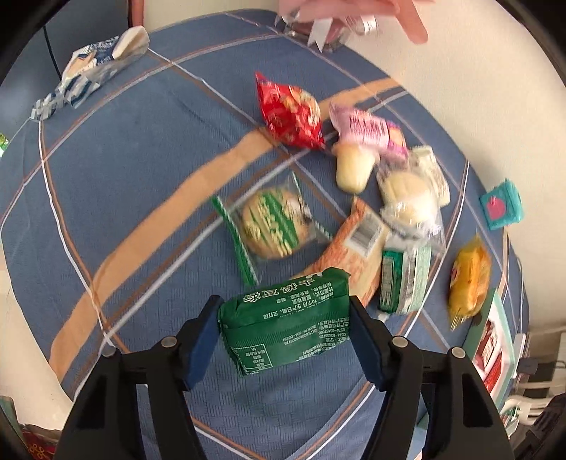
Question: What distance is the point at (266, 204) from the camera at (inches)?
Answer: 6.0 inches

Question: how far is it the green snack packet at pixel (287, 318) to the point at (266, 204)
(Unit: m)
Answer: 0.082 meters

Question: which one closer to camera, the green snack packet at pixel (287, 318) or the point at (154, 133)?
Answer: The green snack packet at pixel (287, 318)

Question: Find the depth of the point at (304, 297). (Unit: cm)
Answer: 10.5 centimeters

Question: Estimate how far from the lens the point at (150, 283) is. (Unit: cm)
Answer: 13.8 centimeters

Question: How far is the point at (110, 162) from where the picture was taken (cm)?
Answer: 14.7 centimeters

